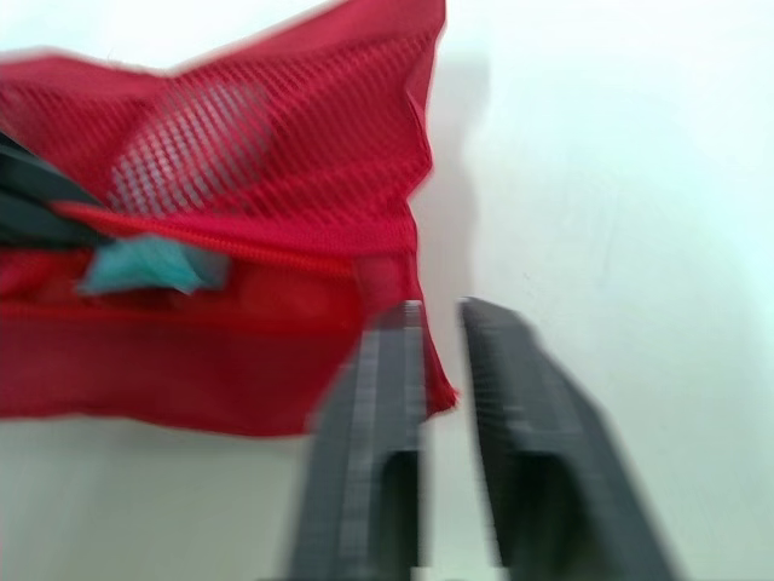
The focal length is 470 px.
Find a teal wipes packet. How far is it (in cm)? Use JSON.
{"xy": [146, 260], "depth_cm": 14.8}
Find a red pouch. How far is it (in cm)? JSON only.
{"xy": [278, 156], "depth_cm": 15.8}
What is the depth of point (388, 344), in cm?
7.6
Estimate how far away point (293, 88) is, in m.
0.166
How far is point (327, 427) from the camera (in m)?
0.063
